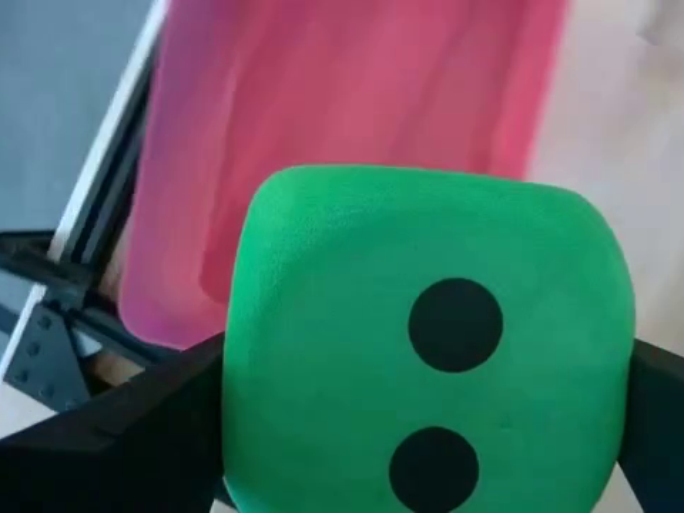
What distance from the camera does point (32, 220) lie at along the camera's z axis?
1.29 metres

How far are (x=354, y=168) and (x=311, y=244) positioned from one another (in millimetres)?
16

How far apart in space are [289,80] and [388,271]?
0.796ft

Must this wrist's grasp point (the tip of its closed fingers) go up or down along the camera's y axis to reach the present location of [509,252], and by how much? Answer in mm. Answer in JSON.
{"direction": "up", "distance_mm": 21}

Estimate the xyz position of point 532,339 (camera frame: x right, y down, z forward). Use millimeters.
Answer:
(33, 15, 78)

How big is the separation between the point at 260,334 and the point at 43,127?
1.46 m

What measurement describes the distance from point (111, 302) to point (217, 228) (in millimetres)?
90

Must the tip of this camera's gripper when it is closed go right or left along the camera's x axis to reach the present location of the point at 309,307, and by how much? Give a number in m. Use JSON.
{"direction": "left", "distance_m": 0.024}

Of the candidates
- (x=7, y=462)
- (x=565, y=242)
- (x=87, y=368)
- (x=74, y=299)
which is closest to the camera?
(x=7, y=462)

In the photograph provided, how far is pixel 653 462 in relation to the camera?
77 mm

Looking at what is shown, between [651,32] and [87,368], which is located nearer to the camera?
[651,32]

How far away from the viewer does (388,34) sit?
0.907ft

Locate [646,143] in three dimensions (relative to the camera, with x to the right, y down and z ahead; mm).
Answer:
(179, -67, 257)

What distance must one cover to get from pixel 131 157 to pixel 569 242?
286 mm

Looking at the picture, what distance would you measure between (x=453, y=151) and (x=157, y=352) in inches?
8.93

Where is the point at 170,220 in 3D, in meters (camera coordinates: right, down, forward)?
(-0.100, -0.021, 0.280)

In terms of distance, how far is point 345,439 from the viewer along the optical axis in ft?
0.26

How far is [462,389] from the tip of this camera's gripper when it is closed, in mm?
29

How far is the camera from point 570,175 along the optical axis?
0.27 m

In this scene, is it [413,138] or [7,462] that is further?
[413,138]

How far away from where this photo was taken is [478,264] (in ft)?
0.26

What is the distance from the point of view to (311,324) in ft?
0.26

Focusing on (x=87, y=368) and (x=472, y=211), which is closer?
(x=472, y=211)

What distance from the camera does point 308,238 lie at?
0.08 m

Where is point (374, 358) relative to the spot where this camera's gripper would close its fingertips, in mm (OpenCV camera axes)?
(-13, -3, -29)

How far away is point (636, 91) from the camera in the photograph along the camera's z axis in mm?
256

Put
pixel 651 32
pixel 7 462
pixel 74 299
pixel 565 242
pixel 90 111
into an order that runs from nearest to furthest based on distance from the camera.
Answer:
pixel 7 462
pixel 565 242
pixel 651 32
pixel 74 299
pixel 90 111
